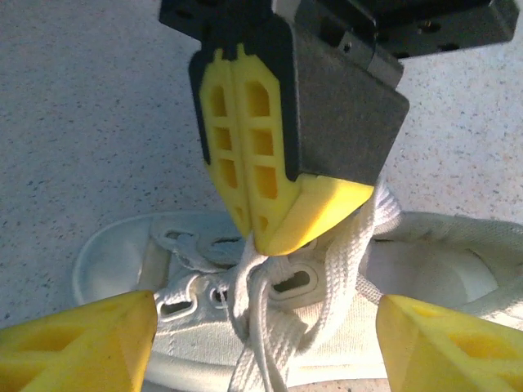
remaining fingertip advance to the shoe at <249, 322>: 1.4 cm
